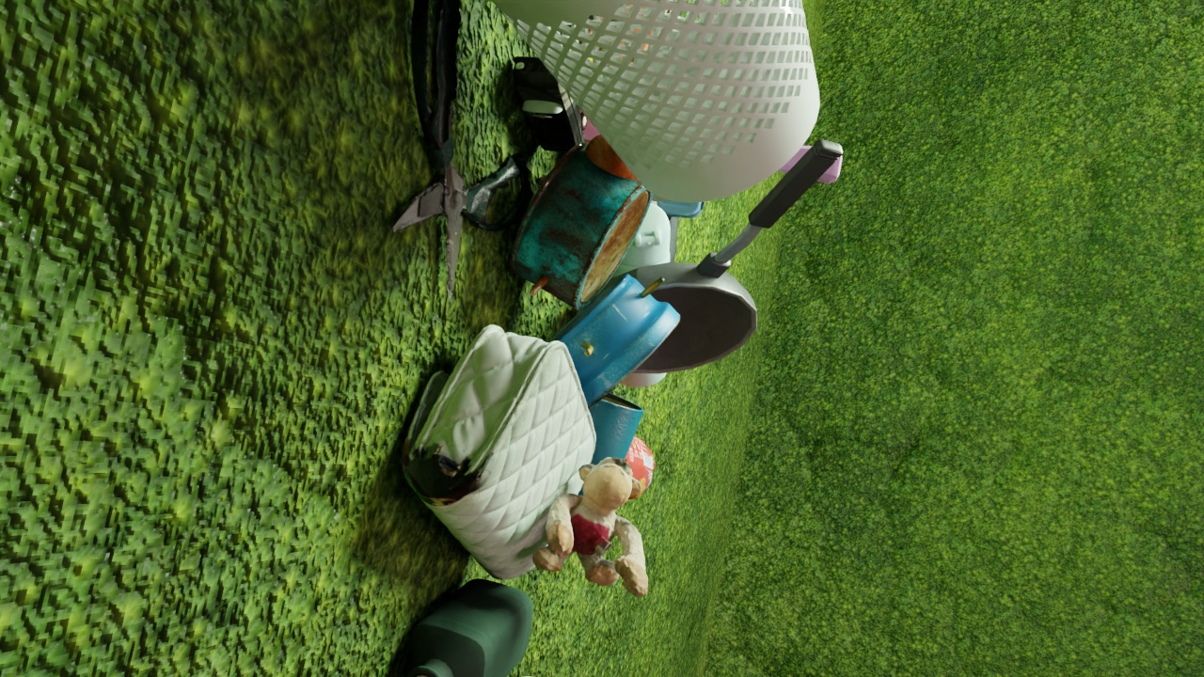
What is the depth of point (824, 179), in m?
0.709
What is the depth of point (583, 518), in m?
0.607
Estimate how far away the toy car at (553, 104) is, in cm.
63.7
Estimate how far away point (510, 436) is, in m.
0.590
